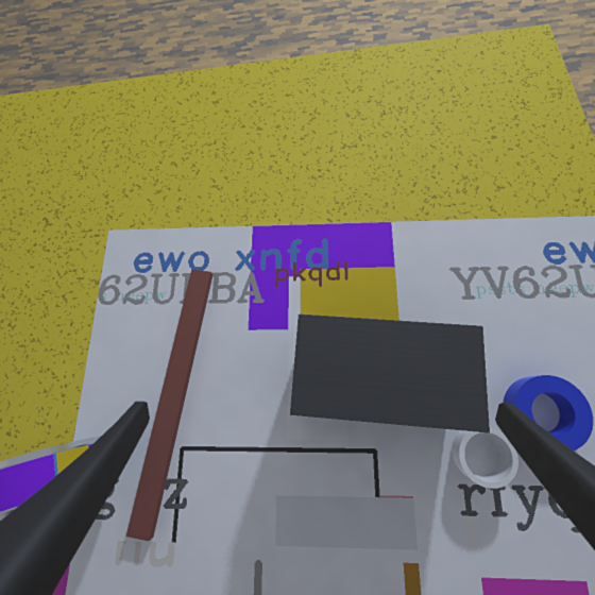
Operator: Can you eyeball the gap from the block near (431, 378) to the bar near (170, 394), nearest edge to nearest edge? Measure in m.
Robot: 0.10
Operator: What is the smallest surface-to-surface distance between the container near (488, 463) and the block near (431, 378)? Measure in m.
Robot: 0.01
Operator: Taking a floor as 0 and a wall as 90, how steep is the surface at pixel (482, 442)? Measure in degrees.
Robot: 0
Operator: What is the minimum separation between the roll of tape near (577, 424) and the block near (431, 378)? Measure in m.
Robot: 0.05
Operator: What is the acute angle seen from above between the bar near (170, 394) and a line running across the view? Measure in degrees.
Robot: 81
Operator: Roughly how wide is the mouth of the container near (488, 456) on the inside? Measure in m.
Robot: 0.04
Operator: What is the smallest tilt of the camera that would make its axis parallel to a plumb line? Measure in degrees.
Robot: 17
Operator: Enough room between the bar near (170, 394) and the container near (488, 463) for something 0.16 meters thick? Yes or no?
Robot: Yes.
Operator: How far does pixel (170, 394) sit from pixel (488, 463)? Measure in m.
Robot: 0.27
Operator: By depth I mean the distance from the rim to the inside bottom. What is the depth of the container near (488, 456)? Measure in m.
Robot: 0.02
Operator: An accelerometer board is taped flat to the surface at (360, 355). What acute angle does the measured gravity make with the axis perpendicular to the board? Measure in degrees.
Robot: 0
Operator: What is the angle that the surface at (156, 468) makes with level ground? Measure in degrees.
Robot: 0
